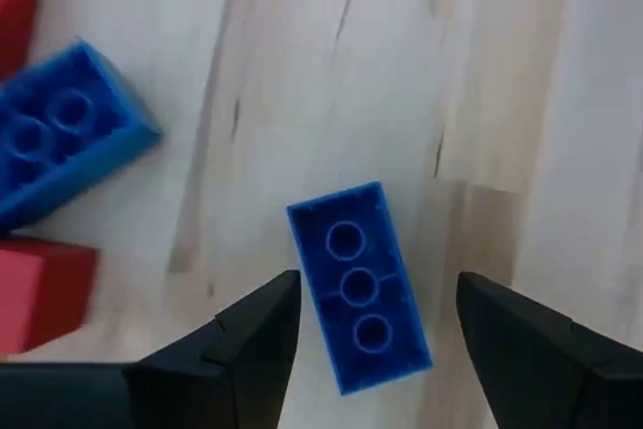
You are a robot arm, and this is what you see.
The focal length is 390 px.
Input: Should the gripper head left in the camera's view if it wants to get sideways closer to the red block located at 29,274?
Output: Yes
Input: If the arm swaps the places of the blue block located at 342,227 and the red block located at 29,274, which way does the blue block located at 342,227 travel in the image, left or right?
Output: Left
